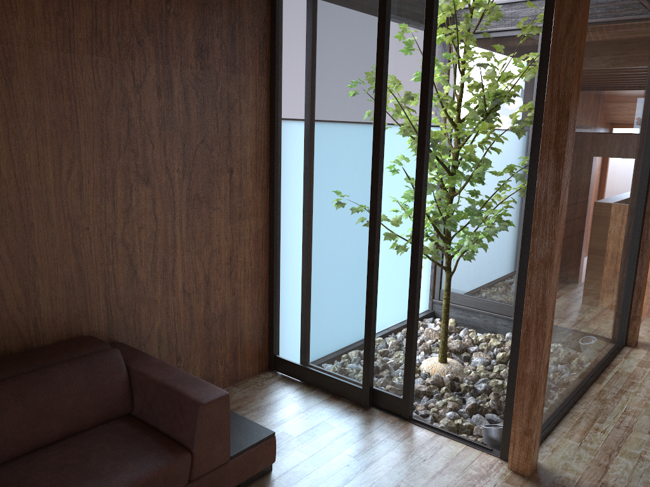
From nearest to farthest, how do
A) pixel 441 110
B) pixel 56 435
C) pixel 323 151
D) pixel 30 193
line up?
1. pixel 56 435
2. pixel 30 193
3. pixel 323 151
4. pixel 441 110

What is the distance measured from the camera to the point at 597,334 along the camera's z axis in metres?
3.47

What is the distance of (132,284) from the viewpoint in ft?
8.79

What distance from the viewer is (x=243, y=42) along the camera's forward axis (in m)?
2.98

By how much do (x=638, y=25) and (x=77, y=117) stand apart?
2933 millimetres

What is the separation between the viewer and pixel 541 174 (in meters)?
2.27

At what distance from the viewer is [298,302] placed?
3287mm

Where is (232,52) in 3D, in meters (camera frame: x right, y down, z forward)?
(-0.53, -1.01, 2.93)

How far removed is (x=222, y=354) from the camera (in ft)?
10.5

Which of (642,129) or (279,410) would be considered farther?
(642,129)

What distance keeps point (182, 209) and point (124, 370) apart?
0.87 metres

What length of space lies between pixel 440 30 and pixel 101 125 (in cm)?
204

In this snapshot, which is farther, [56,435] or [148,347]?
[148,347]

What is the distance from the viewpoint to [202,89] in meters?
2.82

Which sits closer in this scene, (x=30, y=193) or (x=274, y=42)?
(x=30, y=193)

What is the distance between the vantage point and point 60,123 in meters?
2.31

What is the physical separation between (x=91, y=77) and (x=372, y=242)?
4.88ft

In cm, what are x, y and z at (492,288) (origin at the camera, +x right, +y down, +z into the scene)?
(133, 35, 474)

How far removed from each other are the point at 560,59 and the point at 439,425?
2017mm

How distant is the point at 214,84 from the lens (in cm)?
287

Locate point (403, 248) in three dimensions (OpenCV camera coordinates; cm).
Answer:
(35, 1, 283)

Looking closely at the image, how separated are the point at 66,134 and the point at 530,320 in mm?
2092

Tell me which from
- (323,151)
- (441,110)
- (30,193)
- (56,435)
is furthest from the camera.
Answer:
(441,110)
